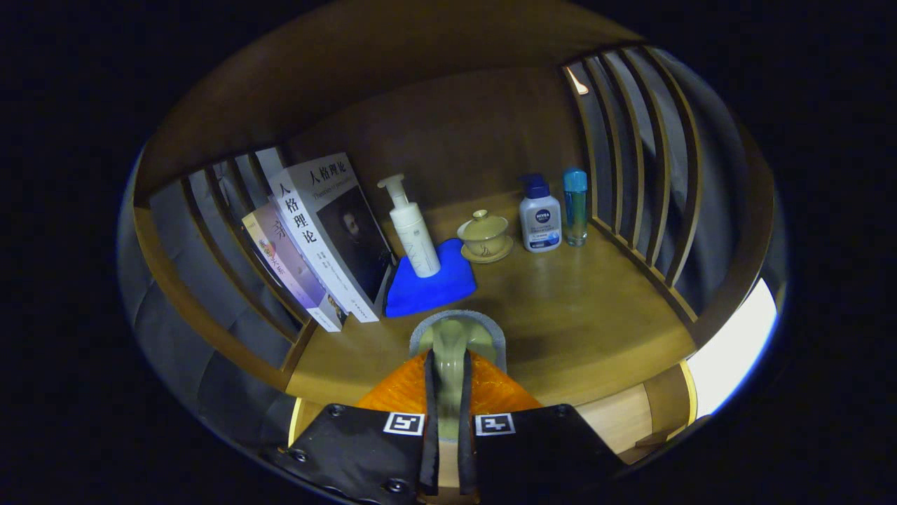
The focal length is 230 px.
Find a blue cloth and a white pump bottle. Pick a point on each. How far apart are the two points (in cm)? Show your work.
Blue cloth: pixel (418, 295), depth ~ 31.8 cm
White pump bottle: pixel (406, 216), depth ~ 30.4 cm
Gap across the image ~ 12.6 cm
Depth gap = 31.8 - 30.4 = 1.4 cm
Distance = sqrt(gap across the image**2 + depth gap**2) = sqrt(12.6**2 + 1.4**2) = 12.7 cm
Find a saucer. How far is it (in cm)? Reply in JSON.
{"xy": [468, 254], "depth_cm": 37.1}
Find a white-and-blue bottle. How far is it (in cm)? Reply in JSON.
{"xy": [540, 205], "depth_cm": 29.9}
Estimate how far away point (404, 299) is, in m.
0.318
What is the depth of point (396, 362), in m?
0.251
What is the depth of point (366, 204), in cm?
36.9
